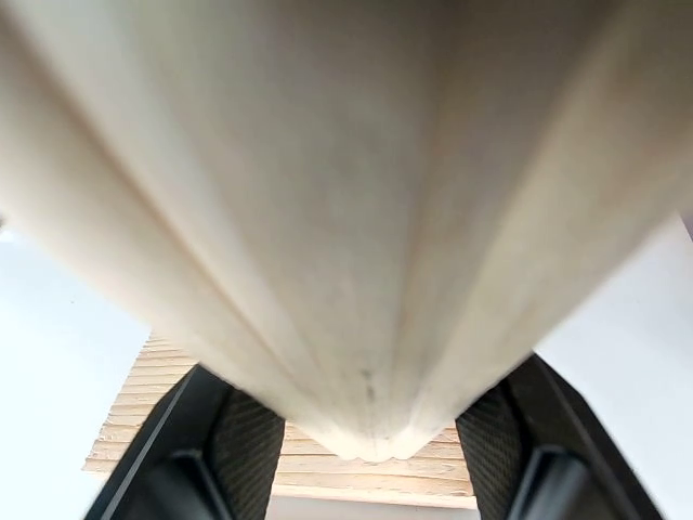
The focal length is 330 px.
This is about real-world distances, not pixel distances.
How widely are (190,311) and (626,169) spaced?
0.090 meters

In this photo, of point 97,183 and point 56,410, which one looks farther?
point 56,410

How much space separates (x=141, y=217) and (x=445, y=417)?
2.85 inches

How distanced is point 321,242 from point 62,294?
0.394 meters

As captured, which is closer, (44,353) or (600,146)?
(600,146)

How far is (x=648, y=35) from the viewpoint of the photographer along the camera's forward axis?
54 millimetres

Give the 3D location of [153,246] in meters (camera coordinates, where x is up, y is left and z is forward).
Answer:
(0.007, 0.042, 0.067)

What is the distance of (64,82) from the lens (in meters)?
0.060

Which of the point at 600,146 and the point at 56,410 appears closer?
the point at 600,146

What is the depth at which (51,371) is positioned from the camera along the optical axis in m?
0.269

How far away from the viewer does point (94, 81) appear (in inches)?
2.31

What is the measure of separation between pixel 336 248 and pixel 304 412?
0.104ft

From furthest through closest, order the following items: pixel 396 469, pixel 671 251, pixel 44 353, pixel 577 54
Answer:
pixel 44 353
pixel 671 251
pixel 396 469
pixel 577 54

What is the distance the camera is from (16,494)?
8.25 inches

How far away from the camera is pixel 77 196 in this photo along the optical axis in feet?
0.230

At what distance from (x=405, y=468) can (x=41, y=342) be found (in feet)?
1.148

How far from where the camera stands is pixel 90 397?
0.804ft

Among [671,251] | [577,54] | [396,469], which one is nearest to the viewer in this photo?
[577,54]

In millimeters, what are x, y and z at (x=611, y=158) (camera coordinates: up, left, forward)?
(23, -48, 62)

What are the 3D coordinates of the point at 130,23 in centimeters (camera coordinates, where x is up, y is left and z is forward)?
(4.2, 3.7, 5.3)

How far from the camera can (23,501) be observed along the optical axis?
0.676 ft

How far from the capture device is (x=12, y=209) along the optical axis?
7.9cm
